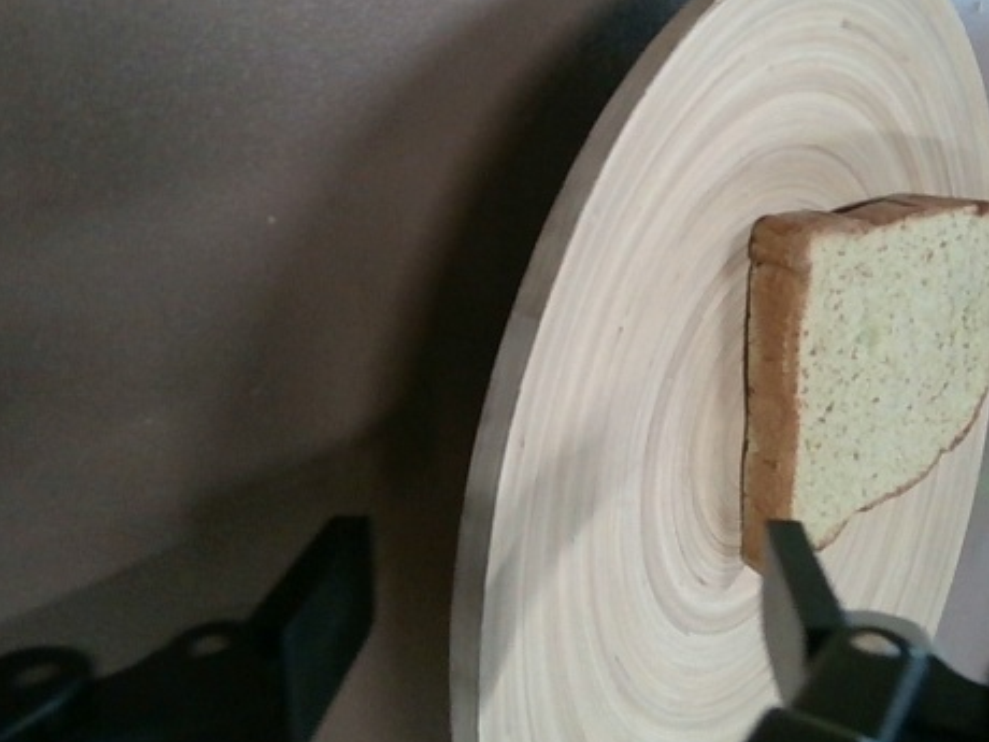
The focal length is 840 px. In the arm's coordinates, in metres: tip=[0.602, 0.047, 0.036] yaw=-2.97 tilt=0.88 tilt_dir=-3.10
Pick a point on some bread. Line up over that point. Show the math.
Bread: pixel (880, 295)
Going straight down, the gripper lands at: (534, 567)
Error right in the picture ≈ 0.151 m
Error up in the picture ≈ 0.031 m
Picture right, in the arm's axes = (cos(yaw), sin(yaw)) = (cos(-2.97), sin(-2.97)) = (-0.985, -0.171)
Picture up, in the arm's axes = (-sin(yaw), cos(yaw)) = (0.171, -0.985)
Move = error right × picture right + error up × picture up = 0.151 × (-0.985, -0.171) + 0.031 × (0.171, -0.985) = (-0.143, -0.056) m
Target = tip + move = (0.602, 0.047) + (-0.143, -0.056) = (0.459, -0.009) m
Distance to move = √((-0.143)² + (-0.056)²) = 0.154 m
Lined up already (within 0.02 m)? 0.154 ≥ 0.02, so no
